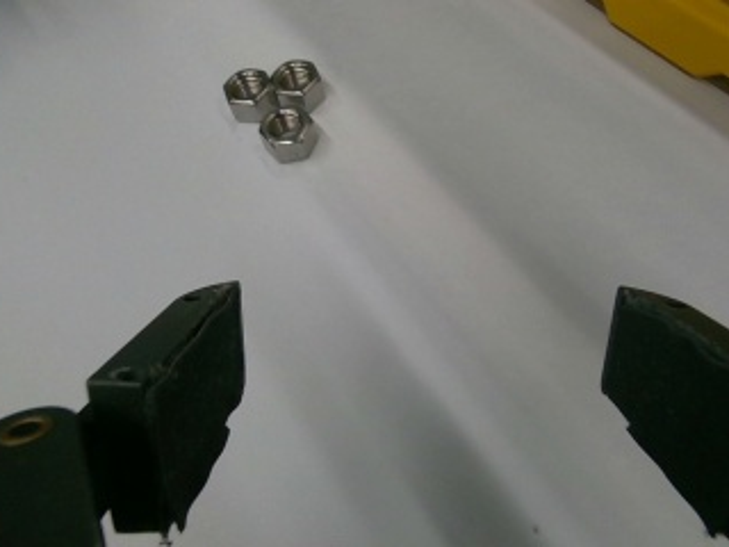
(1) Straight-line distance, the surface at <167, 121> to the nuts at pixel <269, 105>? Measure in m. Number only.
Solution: 0.051
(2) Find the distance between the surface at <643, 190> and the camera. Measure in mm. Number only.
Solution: 188
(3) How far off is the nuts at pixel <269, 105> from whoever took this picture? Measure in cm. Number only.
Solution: 22.3
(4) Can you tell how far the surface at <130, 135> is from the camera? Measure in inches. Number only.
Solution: 9.1
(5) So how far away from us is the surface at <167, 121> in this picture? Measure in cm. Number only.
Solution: 23.3
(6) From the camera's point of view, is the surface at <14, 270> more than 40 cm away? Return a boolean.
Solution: false
